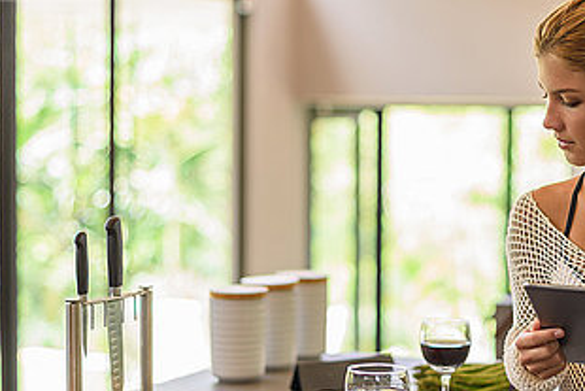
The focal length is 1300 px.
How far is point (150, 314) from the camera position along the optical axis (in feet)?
8.07

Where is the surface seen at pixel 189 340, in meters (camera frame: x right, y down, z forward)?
(-0.57, 0.81, 7.25)

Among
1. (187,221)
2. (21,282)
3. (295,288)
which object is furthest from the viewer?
(187,221)

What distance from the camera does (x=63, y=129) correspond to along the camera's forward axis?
6.29 meters

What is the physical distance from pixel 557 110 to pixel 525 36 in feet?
18.2

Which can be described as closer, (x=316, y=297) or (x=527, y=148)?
(x=316, y=297)

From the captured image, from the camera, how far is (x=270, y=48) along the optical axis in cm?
802

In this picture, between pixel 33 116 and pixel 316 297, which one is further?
pixel 33 116

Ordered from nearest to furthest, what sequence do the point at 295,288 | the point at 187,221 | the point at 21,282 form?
the point at 295,288 < the point at 21,282 < the point at 187,221

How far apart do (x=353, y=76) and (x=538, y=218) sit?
5.90 m

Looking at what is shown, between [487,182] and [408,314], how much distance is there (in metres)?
0.97

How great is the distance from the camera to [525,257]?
225cm

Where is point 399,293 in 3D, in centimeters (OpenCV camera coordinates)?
(66, 61, 808)

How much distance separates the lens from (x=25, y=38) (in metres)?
5.97

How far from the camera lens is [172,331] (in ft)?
23.4

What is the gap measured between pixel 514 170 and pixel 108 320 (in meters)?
5.66

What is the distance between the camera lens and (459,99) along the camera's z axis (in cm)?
780

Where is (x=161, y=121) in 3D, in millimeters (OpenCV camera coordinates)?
(-704, -395, 7107)

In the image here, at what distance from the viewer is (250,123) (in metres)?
7.83

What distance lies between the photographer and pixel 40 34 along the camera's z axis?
6092 mm

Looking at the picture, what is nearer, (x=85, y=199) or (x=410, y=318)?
(x=85, y=199)

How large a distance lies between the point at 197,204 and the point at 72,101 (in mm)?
1292

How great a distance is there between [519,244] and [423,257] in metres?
5.79
